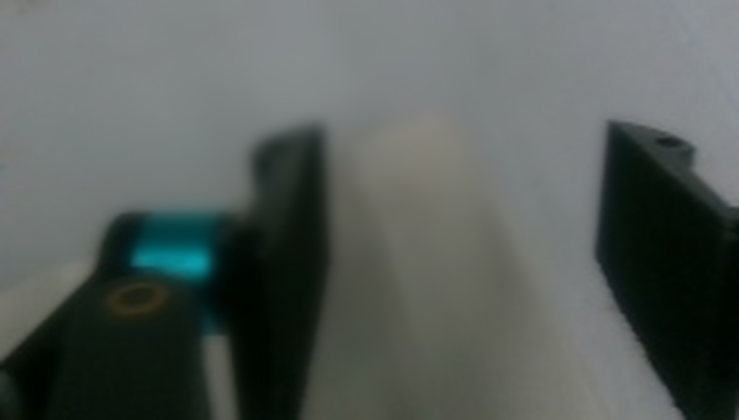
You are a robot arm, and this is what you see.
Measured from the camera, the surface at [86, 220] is five inches away.
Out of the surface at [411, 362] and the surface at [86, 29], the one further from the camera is the surface at [86, 29].
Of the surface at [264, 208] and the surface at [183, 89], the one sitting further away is the surface at [183, 89].
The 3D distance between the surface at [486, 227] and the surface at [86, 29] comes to four inches.
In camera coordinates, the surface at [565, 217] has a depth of five inches.
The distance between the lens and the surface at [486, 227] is five inches.
